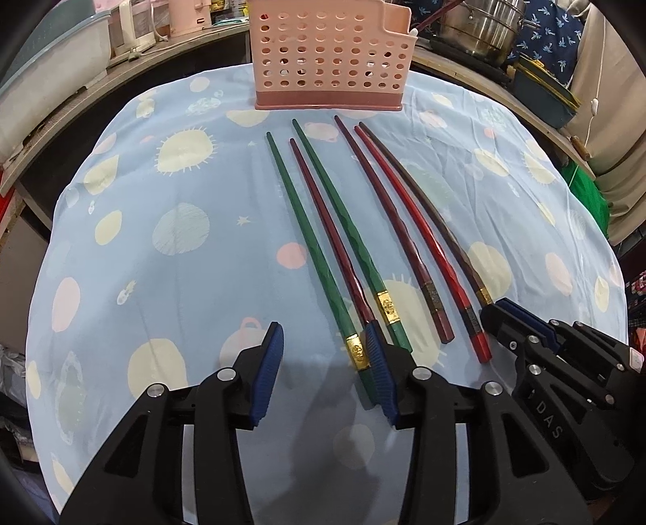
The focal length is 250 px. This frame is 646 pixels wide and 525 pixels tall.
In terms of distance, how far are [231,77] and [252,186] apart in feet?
0.791

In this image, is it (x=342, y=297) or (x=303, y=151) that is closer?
(x=342, y=297)

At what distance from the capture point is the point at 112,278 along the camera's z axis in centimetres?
13.2

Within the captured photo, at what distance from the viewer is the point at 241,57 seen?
1.861ft

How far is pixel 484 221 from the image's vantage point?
18.3 centimetres

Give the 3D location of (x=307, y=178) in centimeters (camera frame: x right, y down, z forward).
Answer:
(-1.3, -6.5, 18.7)

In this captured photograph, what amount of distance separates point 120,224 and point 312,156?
0.584 ft

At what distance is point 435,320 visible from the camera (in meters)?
0.138

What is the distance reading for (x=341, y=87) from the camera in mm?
231

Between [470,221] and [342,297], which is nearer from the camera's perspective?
[342,297]

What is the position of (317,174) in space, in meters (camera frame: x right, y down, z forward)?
(-0.005, -0.070, 0.191)

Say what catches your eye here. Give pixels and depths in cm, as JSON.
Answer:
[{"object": "blue spotted cloth", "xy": [169, 258], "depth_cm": 14.6}, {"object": "brown chopstick", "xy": [436, 213], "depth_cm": 17.9}, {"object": "pink perforated basket", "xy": [331, 60], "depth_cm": 20.1}]

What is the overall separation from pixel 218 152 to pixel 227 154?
1.2 centimetres

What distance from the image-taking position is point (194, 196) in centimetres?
17.3

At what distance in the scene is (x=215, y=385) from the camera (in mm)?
68

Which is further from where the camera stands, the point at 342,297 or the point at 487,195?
the point at 487,195

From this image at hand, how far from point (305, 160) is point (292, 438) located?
7.87 inches

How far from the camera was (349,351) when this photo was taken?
12.7 centimetres
